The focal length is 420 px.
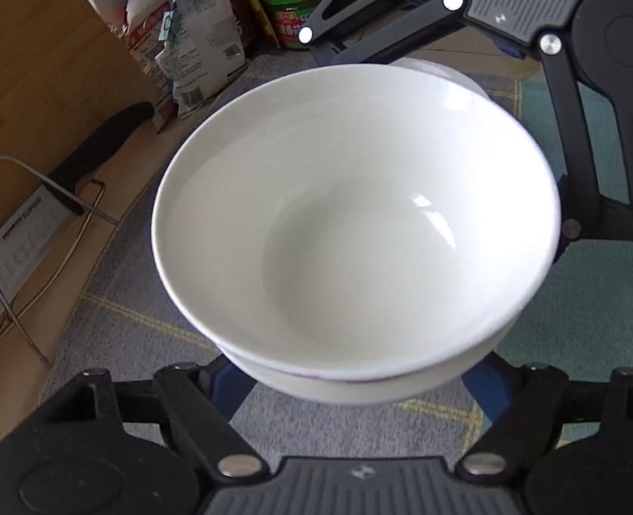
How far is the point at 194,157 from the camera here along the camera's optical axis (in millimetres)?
126

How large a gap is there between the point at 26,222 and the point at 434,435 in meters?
0.33

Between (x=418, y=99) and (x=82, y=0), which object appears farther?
(x=82, y=0)

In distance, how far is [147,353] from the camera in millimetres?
277

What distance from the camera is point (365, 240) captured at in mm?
147

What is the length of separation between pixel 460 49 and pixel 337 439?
1.351 ft

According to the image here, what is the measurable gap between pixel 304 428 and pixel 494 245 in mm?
157

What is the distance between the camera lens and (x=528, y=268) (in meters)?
0.09

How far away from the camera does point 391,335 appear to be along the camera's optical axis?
0.13 m

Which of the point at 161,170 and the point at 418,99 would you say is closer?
the point at 418,99

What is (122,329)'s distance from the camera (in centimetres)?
29.4

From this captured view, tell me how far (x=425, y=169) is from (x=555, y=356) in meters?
0.15

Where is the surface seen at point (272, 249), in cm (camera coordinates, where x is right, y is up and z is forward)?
(-1.5, 0.3, 14.6)

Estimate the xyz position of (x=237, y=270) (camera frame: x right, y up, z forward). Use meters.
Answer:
(-0.025, -0.004, 0.133)

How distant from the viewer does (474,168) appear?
0.13 metres

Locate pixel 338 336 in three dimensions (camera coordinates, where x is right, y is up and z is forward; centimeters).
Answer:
(0.7, -2.5, 13.0)

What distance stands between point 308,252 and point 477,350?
7.6 cm

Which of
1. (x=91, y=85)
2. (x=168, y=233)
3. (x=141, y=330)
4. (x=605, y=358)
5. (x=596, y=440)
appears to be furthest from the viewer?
(x=91, y=85)

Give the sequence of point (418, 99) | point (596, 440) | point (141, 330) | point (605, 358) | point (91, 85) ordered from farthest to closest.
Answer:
point (91, 85), point (141, 330), point (605, 358), point (418, 99), point (596, 440)

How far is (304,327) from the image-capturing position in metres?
0.13

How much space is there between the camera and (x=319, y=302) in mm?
137

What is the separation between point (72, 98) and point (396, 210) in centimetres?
32.3

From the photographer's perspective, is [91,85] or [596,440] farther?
[91,85]
